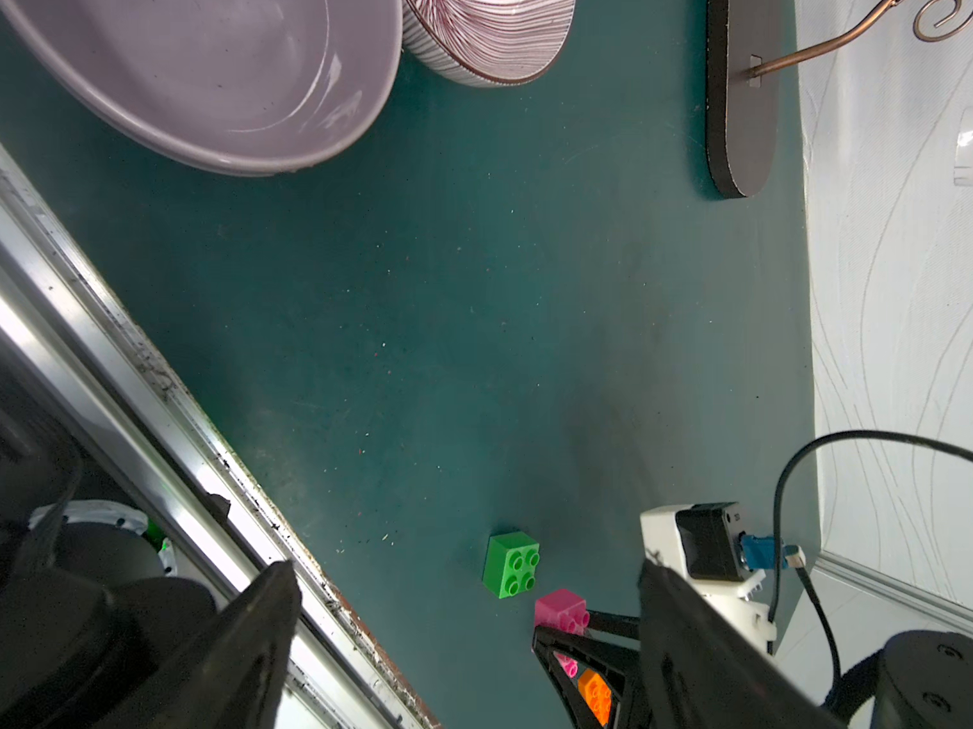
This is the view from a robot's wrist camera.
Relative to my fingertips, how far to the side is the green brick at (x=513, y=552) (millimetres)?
right 29mm
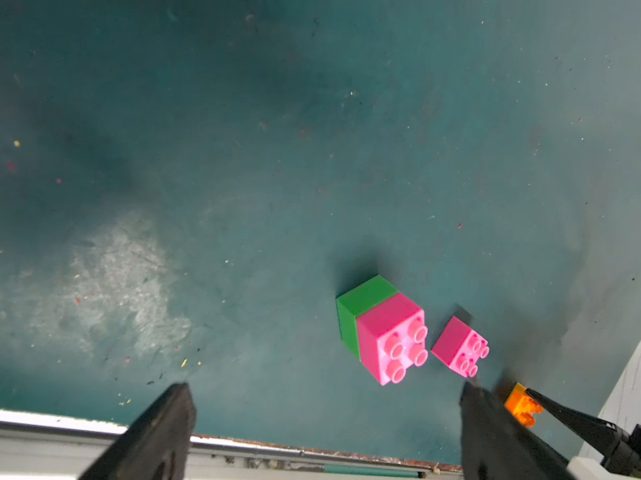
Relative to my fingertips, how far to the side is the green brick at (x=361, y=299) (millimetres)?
right 17mm
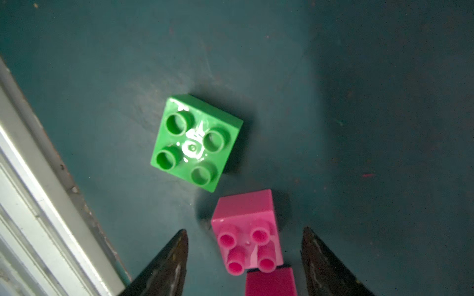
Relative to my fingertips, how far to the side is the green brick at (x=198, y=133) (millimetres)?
left 22mm
